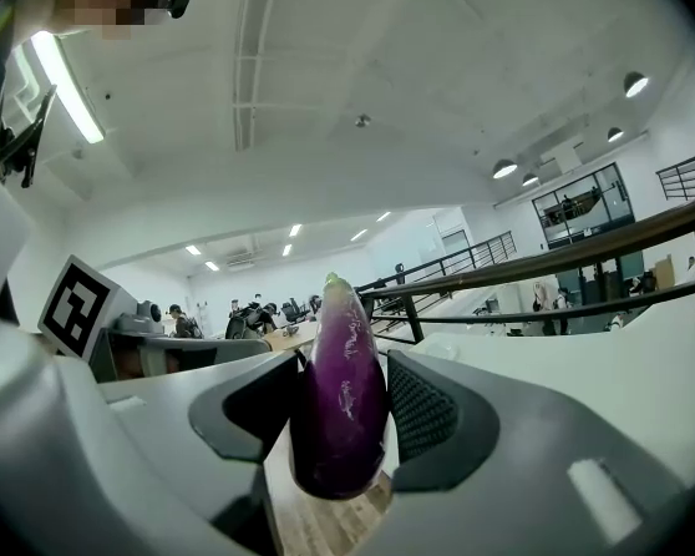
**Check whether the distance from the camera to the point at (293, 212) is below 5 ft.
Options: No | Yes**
No

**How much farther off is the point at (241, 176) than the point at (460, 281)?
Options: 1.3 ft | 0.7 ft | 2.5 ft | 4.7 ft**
4.7 ft

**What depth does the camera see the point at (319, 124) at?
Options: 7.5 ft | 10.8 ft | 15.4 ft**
7.5 ft

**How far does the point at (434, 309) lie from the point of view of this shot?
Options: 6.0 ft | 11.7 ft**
11.7 ft

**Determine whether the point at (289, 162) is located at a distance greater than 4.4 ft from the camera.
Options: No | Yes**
Yes

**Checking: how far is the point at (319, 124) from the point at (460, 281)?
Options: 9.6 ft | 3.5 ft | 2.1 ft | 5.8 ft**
9.6 ft

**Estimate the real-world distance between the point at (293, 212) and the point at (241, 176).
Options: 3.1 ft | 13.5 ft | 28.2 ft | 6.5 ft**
3.1 ft

